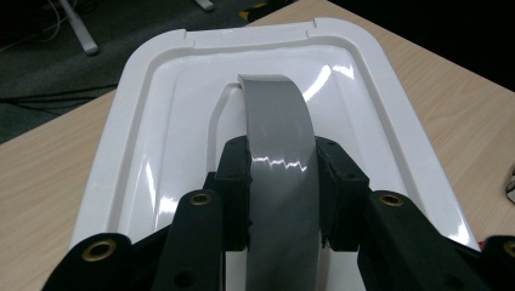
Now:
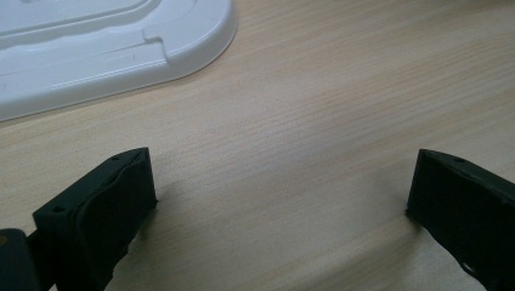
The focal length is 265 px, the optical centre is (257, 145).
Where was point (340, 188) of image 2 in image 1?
out of view
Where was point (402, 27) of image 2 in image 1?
out of view
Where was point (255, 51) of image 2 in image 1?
out of view
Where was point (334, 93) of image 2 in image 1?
out of view
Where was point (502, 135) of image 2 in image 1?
out of view
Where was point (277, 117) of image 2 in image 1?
out of view
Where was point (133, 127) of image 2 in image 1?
out of view
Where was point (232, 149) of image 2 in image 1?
out of view
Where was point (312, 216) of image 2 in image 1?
out of view
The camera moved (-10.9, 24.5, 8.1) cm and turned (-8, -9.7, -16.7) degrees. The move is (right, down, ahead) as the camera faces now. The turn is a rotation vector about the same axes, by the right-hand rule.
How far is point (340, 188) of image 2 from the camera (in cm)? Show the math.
Match in image 1: out of view, so can't triangulate
Depth ≈ 10.5 cm
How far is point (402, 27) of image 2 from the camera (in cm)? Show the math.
Match in image 1: out of view, so can't triangulate
Depth ≈ 14.2 cm
